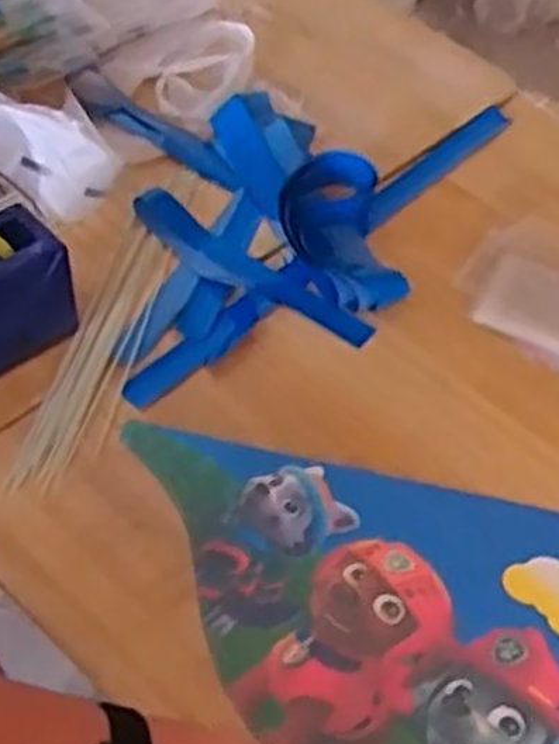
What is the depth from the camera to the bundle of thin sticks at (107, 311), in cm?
86.6
